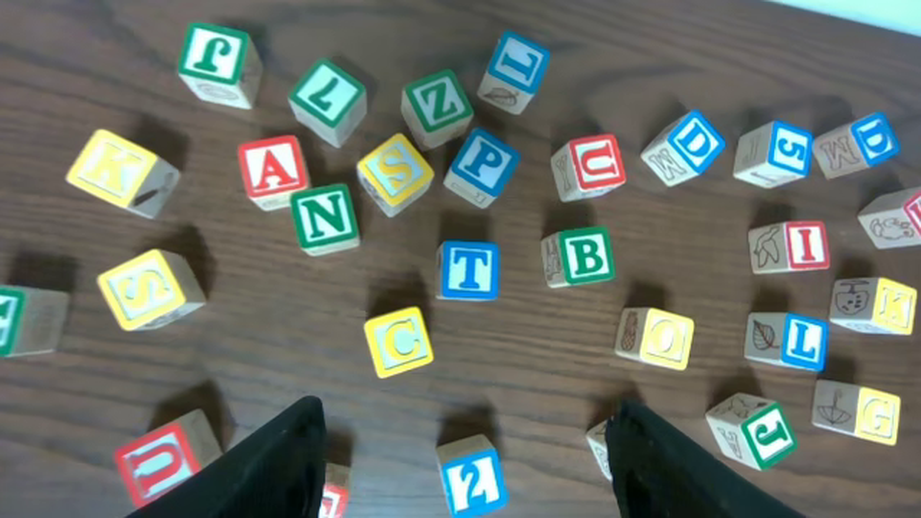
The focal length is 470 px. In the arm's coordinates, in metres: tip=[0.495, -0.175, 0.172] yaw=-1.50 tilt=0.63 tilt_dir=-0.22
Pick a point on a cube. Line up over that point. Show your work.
Cube: pixel (117, 171)
Going straight down, the gripper lands at: (404, 365)
Error right in the image ≈ -0.140 m
Error up in the image ≈ 0.091 m
Image right, in the arm's axes = (cos(yaw), sin(yaw)) = (cos(-1.50), sin(-1.50)) = (0.071, -0.997)
Image up, in the arm's axes = (-sin(yaw), cos(yaw)) = (0.997, 0.071)
Move = error right × image right + error up × image up = -0.140 × (0.071, -0.997) + 0.091 × (0.997, 0.071) = (0.081, 0.146) m
Goal = tip + move = (0.495, -0.175) + (0.081, 0.146) = (0.576, -0.029) m
Distance to move = √(0.081² + 0.146²) = 0.167 m
Already lined up (within 0.02 m)? 0.167 ≥ 0.02, so no
